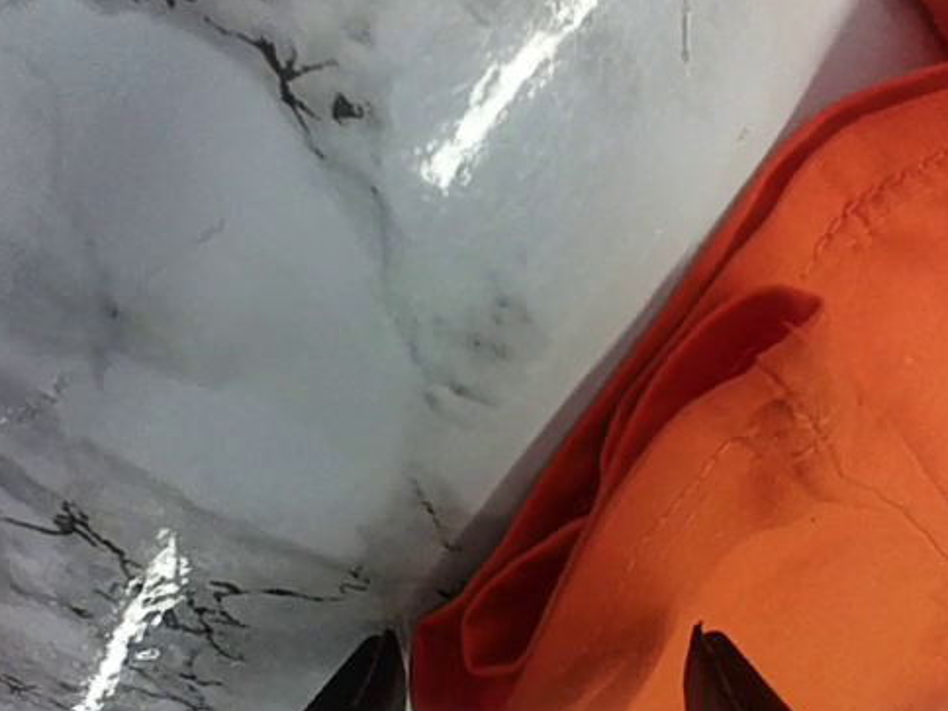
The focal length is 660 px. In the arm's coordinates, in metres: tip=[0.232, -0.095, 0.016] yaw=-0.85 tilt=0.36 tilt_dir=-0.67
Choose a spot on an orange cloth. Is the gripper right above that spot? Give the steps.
Orange cloth: at (921, 237)
Spot straight below the gripper: (545, 668)
Offset right in the picture ~ 0.070 m
Offset up in the picture ~ 0.060 m
Picture right, in the arm's axes = (cos(yaw), sin(yaw)) = (cos(-0.85), sin(-0.85)) = (0.660, -0.751)
Picture up, in the arm's axes = (-sin(yaw), cos(yaw)) = (0.751, 0.660)
Move = offset right * picture right + offset up * picture up = 0.070 * (0.660, -0.751) + 0.060 * (0.751, 0.660) = (0.091, -0.013) m
Goal = tip + move = (0.232, -0.095) + (0.091, -0.013) = (0.323, -0.108) m
Length of the move = sqrt(0.091**2 + (-0.013)**2) = 0.092 m
Lined up (within 0.02 m)? 0.092 >= 0.02, so no
